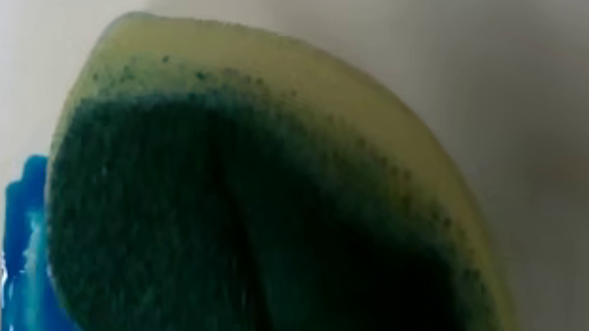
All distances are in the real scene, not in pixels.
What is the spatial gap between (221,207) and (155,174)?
1.0 cm

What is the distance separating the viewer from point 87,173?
84mm

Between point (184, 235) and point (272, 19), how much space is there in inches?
1.33

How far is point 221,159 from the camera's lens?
8.1 cm

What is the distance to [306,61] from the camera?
89 mm

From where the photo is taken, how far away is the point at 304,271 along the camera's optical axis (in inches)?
3.17

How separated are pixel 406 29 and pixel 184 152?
0.126 ft

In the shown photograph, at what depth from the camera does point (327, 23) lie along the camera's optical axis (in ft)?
0.30

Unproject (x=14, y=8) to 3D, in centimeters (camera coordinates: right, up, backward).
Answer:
(-4.0, 2.2, -8.4)

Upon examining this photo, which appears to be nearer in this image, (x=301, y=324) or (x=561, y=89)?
(x=301, y=324)

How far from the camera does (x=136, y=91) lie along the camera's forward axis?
8.5 cm

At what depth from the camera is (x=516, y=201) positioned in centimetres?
10.4

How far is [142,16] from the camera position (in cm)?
8.7

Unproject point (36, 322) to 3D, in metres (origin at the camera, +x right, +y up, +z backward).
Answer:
(-0.040, -0.024, -0.092)

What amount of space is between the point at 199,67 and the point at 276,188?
20mm

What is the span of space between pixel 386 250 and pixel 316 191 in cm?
1.3

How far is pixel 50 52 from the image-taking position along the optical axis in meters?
0.09

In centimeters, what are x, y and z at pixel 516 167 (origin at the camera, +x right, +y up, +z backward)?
(3.6, 0.0, -10.2)
